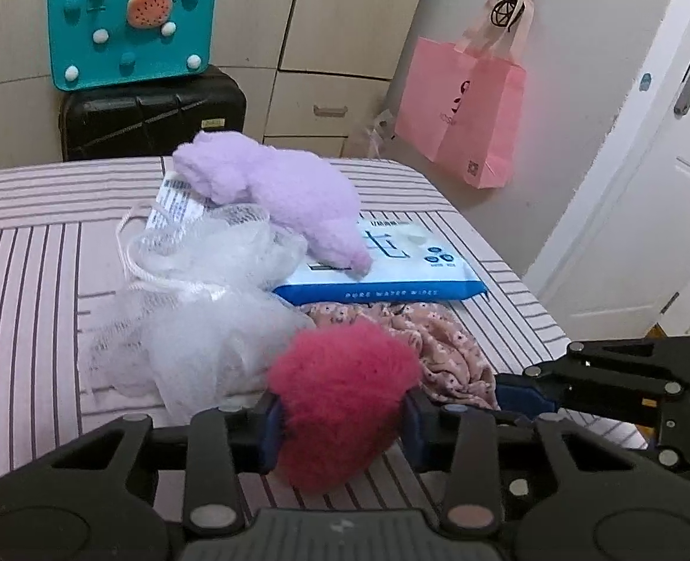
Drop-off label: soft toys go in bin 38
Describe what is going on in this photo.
A black gripper is holding a fuzzy, reddish-pink ball over a table with a striped cover. Behind it lie a white mesh item, a lilac plush, a pack of wipes and a crumpled patterned cloth. In the background there are pale cabinets, a black case and a bag hanging on the wall.

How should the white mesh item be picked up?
Gently, by its cord, without snagging the mesh.

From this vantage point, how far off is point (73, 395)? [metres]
0.147

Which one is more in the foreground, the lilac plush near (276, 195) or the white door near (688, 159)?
lilac plush

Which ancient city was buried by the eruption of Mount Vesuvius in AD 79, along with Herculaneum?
Pompeii

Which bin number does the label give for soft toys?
The label says soft toys go in bin 38.

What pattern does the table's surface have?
It has thin dark stripes on a pale background.

